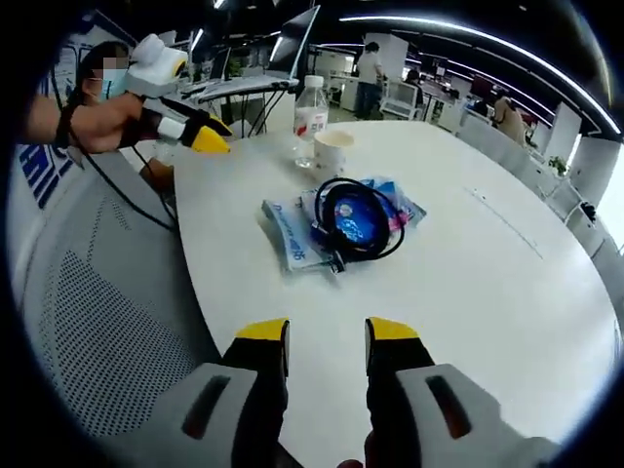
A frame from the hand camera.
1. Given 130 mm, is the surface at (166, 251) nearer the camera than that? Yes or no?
no
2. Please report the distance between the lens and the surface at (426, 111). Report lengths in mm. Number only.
2865
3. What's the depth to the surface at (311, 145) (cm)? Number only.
35.1
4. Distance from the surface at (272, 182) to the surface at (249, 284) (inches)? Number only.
7.6
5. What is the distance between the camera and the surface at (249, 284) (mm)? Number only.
206
